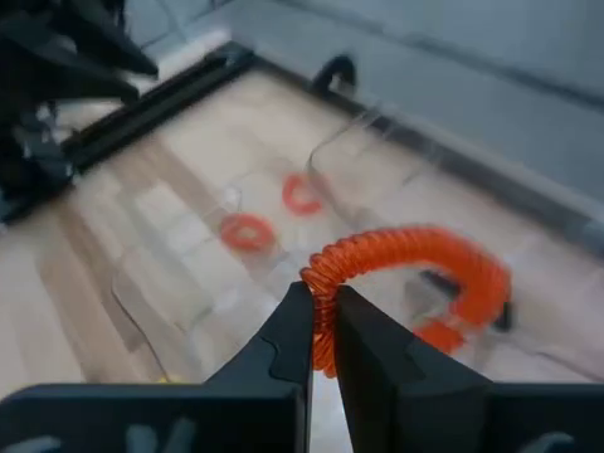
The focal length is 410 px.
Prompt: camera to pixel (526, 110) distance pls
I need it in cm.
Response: 173.2 cm

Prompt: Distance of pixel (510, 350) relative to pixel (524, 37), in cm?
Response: 227.2 cm

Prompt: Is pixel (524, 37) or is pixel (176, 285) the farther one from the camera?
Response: Pixel (524, 37)

